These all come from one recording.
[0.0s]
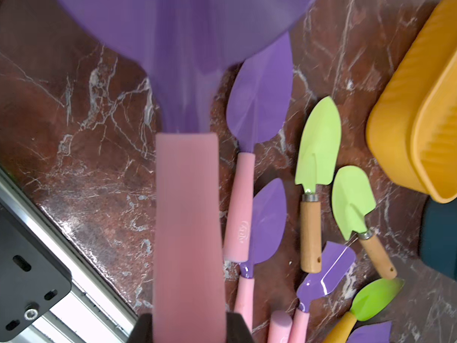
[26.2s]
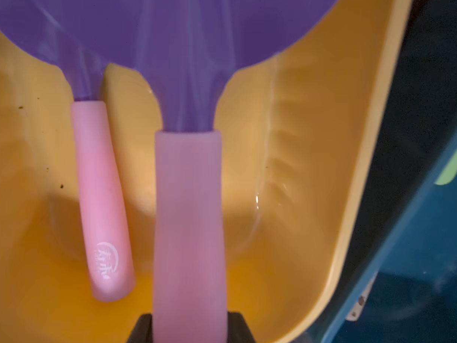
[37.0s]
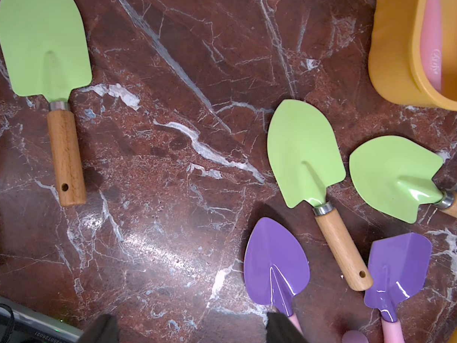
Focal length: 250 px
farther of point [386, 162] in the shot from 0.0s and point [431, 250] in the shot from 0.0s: Point [431, 250] in the shot from 0.0s.
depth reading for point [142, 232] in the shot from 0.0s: 230 mm.
